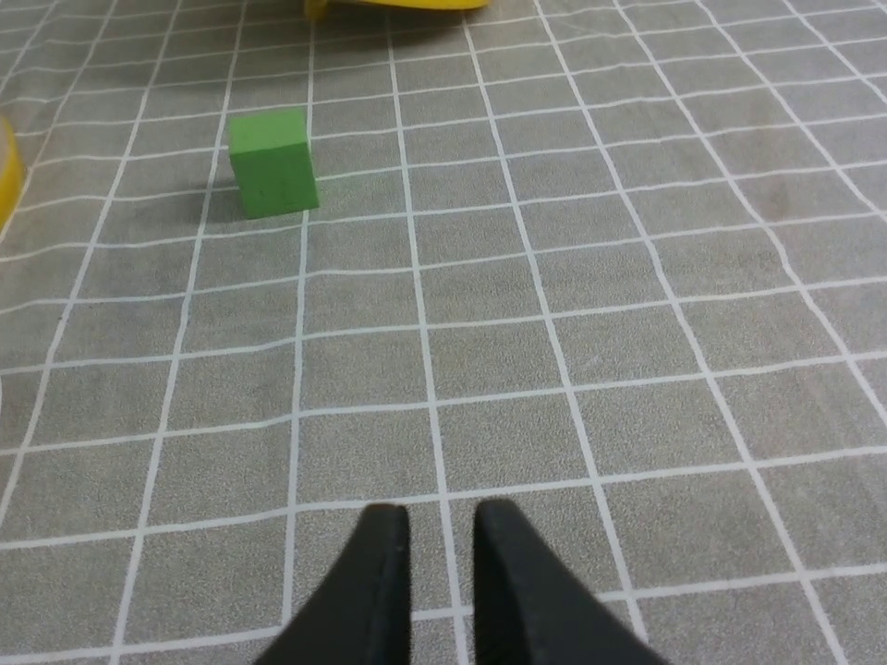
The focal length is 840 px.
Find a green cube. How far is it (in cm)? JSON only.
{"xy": [269, 135], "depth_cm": 38.8}
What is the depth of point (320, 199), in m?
0.41
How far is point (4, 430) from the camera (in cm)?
31.2
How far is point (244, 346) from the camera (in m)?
0.33
